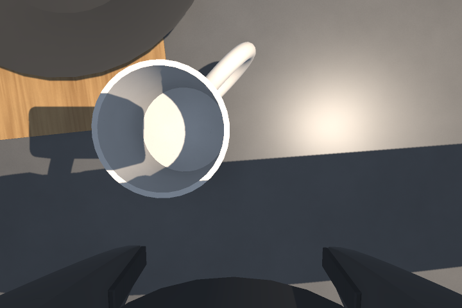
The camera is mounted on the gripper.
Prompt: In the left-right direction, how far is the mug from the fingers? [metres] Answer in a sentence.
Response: The left/right gap between the gripper fingers and the mug measures 0.053m to the left.

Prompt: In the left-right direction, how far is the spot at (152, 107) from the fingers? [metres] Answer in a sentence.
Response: The left/right gap between the gripper fingers and the spot at (152, 107) measures 0.064m to the left.

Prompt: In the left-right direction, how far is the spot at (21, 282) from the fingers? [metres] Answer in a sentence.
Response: The left/right gap between the gripper fingers and the spot at (21, 282) measures 0.181m to the left.

